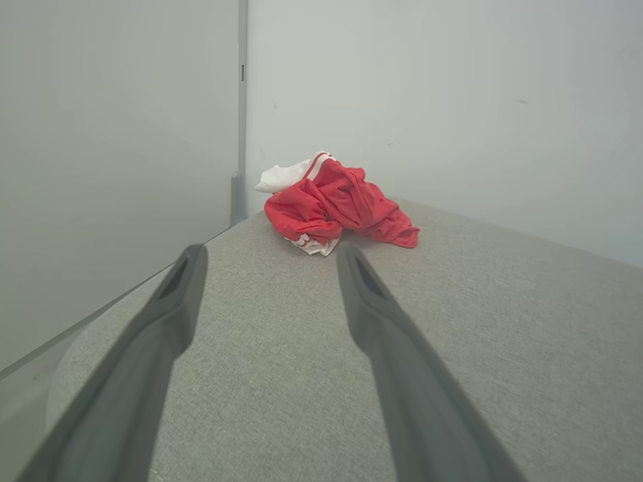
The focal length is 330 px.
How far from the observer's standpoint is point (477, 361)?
27.4cm

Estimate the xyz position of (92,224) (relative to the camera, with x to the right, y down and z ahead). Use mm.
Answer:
(-437, -31, 575)

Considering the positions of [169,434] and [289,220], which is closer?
[169,434]

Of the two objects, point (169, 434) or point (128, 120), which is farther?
point (128, 120)

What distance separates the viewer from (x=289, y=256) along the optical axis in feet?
1.244

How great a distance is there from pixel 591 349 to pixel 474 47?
1.695 ft

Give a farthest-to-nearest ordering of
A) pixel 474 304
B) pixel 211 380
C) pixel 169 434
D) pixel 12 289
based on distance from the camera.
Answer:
1. pixel 12 289
2. pixel 474 304
3. pixel 211 380
4. pixel 169 434

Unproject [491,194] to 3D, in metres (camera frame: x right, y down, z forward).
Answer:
(0.325, -0.090, 0.668)

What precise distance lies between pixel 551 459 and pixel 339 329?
161mm

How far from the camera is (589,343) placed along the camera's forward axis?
0.301 m

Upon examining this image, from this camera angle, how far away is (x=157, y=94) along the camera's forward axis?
60.5 cm

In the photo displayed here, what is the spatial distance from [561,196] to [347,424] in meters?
0.596

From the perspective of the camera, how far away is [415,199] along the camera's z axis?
74.0cm

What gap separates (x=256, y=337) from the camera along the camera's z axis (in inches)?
10.92

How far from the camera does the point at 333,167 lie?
359 mm

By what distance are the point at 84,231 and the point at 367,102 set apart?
2.047 feet

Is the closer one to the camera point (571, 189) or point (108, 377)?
point (108, 377)

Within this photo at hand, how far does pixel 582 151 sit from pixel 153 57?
77.3 centimetres

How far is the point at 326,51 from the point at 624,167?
0.575 meters

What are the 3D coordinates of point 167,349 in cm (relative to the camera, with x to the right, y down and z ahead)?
(-3.6, 2.6, 7.4)

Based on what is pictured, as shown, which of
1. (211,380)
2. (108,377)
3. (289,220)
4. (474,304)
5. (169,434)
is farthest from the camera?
(289,220)

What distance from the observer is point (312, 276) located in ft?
1.146

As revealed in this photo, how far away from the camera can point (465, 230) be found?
47.1 cm
